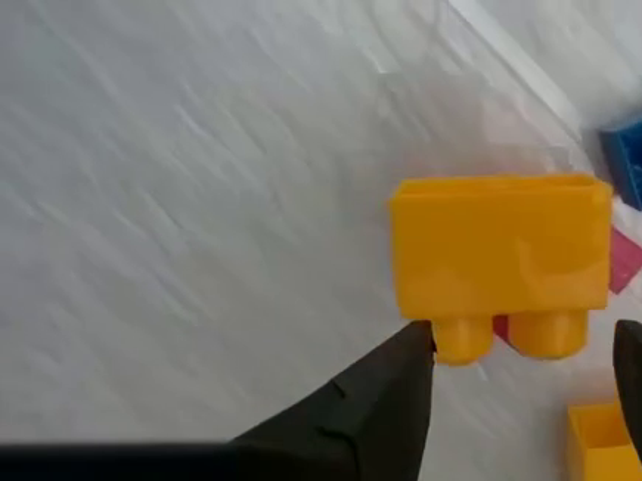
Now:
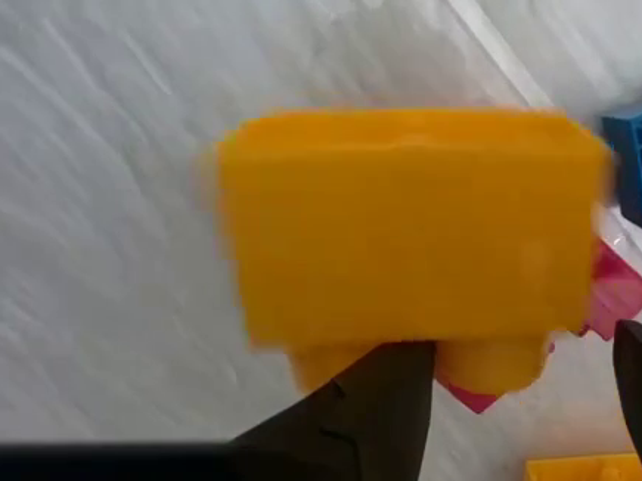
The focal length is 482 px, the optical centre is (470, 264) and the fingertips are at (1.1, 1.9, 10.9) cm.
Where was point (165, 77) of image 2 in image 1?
[291, 132]
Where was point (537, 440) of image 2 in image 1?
[577, 388]
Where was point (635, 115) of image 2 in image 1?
[621, 128]
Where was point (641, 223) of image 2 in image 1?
[634, 205]
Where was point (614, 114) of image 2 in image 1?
[608, 128]
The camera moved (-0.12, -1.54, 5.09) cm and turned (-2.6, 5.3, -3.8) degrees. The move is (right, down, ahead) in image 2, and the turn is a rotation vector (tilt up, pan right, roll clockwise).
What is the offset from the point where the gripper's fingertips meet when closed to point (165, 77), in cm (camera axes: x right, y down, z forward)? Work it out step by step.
In image 1: (291, 132)
Lens distortion: small
With the camera's turn undone = (291, 132) rotated by (2.6, -5.3, 3.8) degrees = (246, 89)
Disparity in x = 246 - 165 = 81 px
Pixels from centre = 246 - 470 = -224 px
Depth = (focal length × move right - pixels from centre × move ahead) / disparity = (482 × (-0.12) - (-224) × 5.09) / 81 = (-57.84 - (-1140.16)) / 81 = 1082.32 / 81 = 13.4 cm
Right of the camera = (x - centre x) × depth / focal length = (165 - 470) × 13.4 / 482 = -8.5 cm
Down from the camera = (y - centre y) × depth / focal length = (77 - 264) × 13.4 / 482 = -5.2 cm
Offset = (right, down, depth) - fingertips = (-8.5, -5.2, 13.4) - (1.1, 1.9, 10.9) = (-9.6, -7.1, 2.5) cm
Between the fingers? no
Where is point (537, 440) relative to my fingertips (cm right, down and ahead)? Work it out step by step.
In image 1: (577, 388)
Lens distortion: small
With the camera's turn undone = (577, 388) rotated by (2.6, -5.3, 3.8) degrees = (523, 368)
Disparity in y = 368 - 440 = -72 px
Pixels from centre = 368 - 264 = 104 px
Depth = (focal length × move down - pixels from centre × move ahead) / disparity = (482 × (-1.54) - 104 × 5.09) / (-72) = (-742.28 - 529.36) / (-72) = -1271.64 / (-72) = 17.7 cm
Right of the camera = (x - centre x) × depth / focal length = (537 - 470) × 17.7 / 482 = 2.5 cm
Down from the camera = (y - centre y) × depth / focal length = (440 - 264) × 17.7 / 482 = 6.5 cm
Offset = (right, down, depth) - fingertips = (2.5, 6.5, 17.7) - (1.1, 1.9, 10.9) = (1.4, 4.6, 6.8) cm
Between the fingers? no
